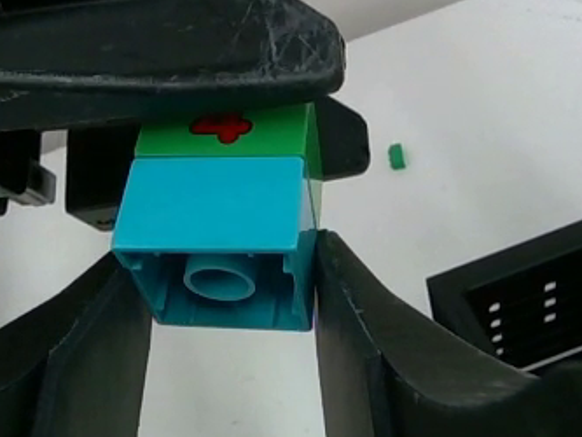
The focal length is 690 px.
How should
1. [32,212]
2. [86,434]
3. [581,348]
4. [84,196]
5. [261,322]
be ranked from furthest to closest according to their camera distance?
[32,212] > [581,348] > [84,196] > [261,322] > [86,434]

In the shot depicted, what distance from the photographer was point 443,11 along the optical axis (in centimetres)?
72.4

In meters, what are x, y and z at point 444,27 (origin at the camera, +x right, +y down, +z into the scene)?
(0.158, -0.197, 0.702)

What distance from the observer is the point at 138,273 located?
12.1cm

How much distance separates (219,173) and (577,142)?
493 mm

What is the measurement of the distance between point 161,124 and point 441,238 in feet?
1.344

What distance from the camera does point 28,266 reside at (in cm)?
60.2

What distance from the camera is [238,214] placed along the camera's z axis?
11.4cm

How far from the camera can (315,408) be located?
1.456 feet

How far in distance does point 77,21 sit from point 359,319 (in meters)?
0.073

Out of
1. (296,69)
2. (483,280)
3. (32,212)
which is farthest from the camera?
(32,212)

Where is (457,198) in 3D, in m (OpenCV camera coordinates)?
(0.127, -0.016, 0.537)

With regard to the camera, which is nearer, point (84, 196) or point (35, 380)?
point (35, 380)

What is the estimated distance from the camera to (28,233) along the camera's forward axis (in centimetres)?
63.5

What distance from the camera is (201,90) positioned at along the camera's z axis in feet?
0.376

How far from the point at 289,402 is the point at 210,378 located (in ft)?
0.197

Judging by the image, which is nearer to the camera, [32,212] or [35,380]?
[35,380]

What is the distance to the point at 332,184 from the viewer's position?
58.1 cm

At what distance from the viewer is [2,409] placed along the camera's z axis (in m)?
0.063

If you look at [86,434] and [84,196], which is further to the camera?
[84,196]

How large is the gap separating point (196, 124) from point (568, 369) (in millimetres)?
98

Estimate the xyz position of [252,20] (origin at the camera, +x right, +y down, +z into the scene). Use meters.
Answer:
(-0.007, -0.034, 0.117)

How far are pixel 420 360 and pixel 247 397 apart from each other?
39.4 centimetres
